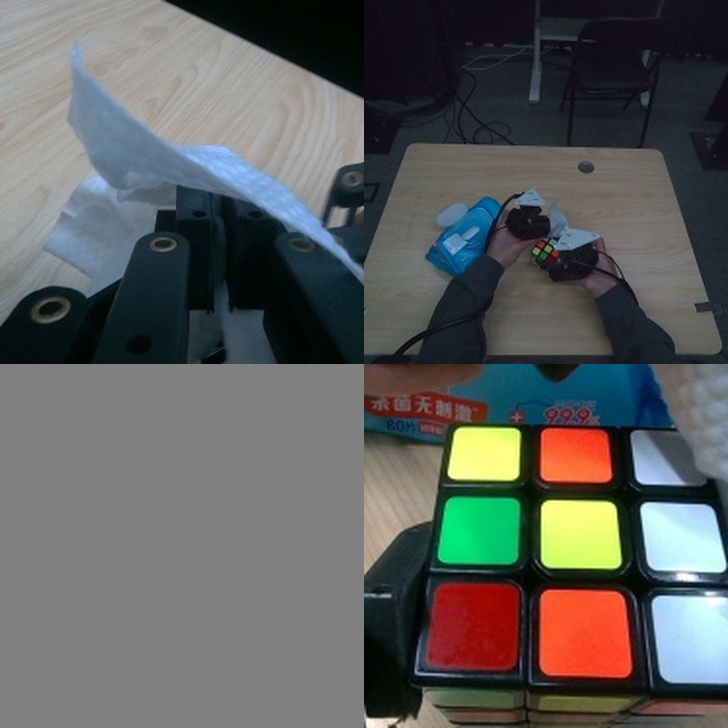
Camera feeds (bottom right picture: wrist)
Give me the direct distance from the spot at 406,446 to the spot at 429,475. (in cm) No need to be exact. 2
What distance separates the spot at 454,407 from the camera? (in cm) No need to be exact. 18
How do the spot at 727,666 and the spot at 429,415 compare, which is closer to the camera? spot at 727,666
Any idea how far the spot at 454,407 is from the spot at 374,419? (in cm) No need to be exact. 4
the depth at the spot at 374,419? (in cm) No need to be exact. 19
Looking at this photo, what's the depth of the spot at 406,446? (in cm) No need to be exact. 20
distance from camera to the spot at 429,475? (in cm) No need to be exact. 19
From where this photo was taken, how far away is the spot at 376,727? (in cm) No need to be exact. 13
